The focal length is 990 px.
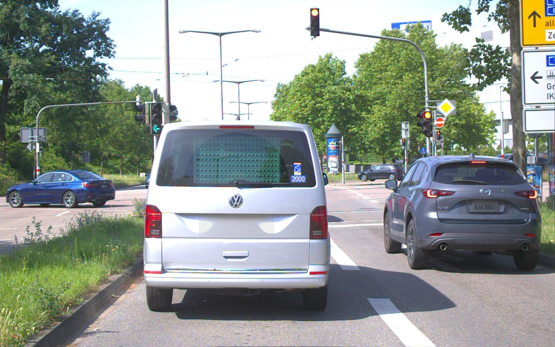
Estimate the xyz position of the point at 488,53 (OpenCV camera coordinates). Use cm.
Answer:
(530, -287, 2460)

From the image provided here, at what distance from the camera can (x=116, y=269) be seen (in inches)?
460

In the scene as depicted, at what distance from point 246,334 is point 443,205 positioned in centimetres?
549

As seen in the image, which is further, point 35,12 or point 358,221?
point 35,12

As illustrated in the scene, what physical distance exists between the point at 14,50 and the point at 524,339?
71674mm

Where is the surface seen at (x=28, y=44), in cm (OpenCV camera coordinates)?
(-1878, -948, 7534)

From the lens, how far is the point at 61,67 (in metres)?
75.4

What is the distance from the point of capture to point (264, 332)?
896cm

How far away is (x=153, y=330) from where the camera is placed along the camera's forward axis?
9068 millimetres

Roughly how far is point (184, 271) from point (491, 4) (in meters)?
17.7

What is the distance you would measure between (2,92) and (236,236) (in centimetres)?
7119

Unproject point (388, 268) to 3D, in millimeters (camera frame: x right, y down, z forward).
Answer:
(1659, 1450, 14632)

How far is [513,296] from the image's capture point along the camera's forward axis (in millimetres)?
11581

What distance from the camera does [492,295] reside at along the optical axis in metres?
11.7

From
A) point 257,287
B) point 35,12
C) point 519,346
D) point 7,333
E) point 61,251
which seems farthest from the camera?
point 35,12

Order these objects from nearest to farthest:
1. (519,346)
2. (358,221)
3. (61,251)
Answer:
1. (519,346)
2. (61,251)
3. (358,221)

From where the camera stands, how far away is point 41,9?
73620mm

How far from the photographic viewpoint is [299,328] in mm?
9205

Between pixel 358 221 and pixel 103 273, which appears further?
pixel 358 221

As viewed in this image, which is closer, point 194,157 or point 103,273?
point 194,157

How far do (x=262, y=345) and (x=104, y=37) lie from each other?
73424 millimetres

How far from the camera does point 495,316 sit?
33.4 feet

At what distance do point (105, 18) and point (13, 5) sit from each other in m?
7.71
